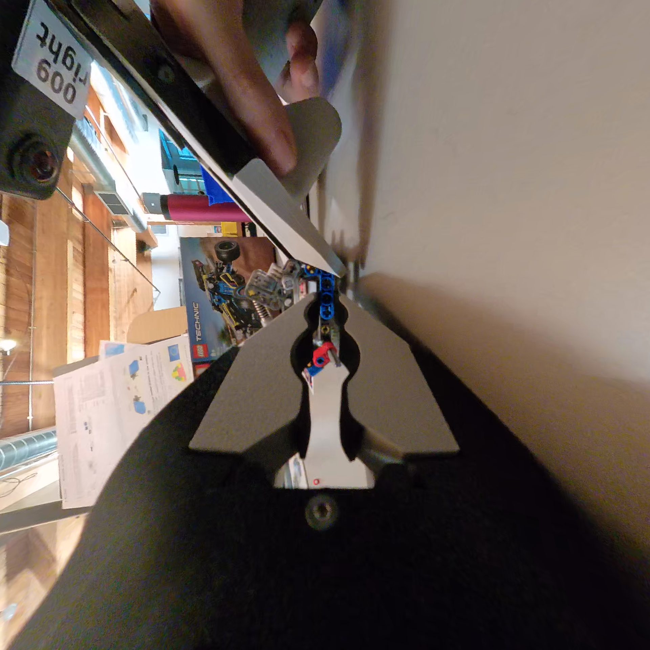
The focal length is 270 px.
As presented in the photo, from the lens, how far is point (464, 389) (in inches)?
3.17

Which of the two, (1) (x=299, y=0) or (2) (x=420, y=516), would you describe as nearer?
(2) (x=420, y=516)

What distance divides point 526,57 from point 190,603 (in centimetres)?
11.6

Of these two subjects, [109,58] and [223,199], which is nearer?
[109,58]

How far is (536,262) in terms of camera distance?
0.193ft

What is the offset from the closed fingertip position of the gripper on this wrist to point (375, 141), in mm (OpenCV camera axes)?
(22, -65, -35)

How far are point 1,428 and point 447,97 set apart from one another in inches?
190.28

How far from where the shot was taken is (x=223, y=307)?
42.2cm

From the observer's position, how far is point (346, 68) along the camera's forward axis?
5.41 inches

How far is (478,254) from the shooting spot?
0.238ft

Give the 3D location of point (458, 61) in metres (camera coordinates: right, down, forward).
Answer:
(0.036, -0.070, 0.073)

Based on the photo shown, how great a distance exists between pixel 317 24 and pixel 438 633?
27.0cm

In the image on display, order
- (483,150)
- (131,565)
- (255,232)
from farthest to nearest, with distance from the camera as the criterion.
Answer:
(255,232) → (483,150) → (131,565)

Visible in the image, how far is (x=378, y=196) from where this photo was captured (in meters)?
0.12

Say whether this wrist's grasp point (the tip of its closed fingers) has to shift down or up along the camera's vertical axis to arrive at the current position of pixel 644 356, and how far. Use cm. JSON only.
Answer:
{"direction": "down", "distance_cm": 2.0}

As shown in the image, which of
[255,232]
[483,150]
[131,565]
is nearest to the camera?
[131,565]

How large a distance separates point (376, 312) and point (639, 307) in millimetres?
91

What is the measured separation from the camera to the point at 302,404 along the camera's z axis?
73 mm

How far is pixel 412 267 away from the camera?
101 mm

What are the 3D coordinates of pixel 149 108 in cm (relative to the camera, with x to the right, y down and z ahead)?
(-7.7, -9.5, 12.0)

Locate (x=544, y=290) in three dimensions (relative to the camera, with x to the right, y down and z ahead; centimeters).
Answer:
(4.6, -0.7, 5.8)

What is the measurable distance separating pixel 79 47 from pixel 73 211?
20.263 feet

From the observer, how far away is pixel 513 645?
0.121 feet

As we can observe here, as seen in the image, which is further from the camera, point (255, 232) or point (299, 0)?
point (255, 232)

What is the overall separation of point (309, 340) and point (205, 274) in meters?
0.37

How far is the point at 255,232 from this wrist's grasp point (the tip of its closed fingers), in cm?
56.3

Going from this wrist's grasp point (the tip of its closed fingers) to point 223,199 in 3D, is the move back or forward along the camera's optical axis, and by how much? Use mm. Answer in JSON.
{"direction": "forward", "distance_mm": 358}
